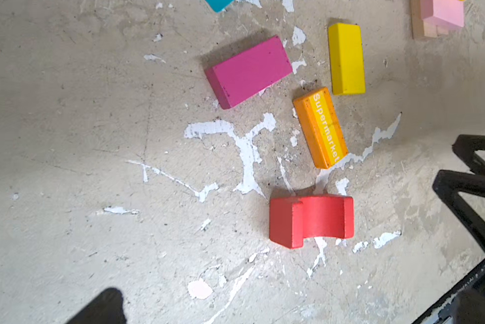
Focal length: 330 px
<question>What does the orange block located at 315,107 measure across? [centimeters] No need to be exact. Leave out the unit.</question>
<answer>3</answer>
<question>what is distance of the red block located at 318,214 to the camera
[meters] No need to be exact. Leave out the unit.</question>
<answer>0.26</answer>
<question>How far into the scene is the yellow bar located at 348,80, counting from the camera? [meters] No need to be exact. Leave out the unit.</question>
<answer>0.29</answer>
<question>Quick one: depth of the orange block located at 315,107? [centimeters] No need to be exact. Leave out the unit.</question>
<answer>27</answer>
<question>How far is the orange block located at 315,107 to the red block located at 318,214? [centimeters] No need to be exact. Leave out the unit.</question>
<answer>8</answer>
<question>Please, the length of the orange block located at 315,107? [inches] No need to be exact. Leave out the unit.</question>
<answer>2</answer>
